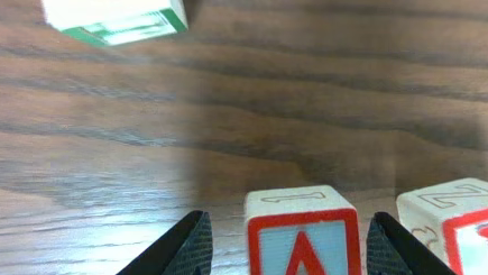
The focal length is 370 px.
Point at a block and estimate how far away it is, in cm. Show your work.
Position in the image: (302, 220)
Edges: (248, 250), (358, 243)
Size in pixels = √((358 − 248)² + (250 − 243)²) = 110 px
Actual size ≈ 2.9 cm
Distance from the camera = focal length × actual size / size in pixels = 370 × 2.9 / 110 = 9.8 cm
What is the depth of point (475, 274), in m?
0.10
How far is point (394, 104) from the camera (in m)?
0.13
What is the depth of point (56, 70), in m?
0.12
